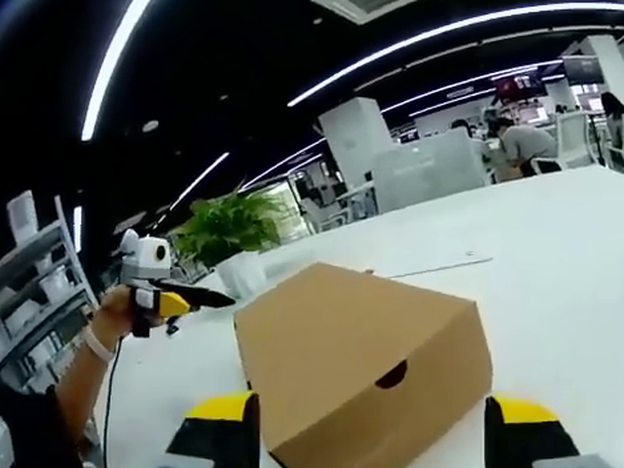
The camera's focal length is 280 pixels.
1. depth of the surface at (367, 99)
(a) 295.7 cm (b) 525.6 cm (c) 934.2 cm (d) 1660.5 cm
b
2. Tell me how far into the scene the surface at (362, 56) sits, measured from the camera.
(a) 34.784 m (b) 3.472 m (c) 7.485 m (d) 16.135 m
b
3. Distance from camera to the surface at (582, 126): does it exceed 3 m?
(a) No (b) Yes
a
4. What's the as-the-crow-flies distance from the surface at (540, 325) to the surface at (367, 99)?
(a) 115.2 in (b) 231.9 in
b
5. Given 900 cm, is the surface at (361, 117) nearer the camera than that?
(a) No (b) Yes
b
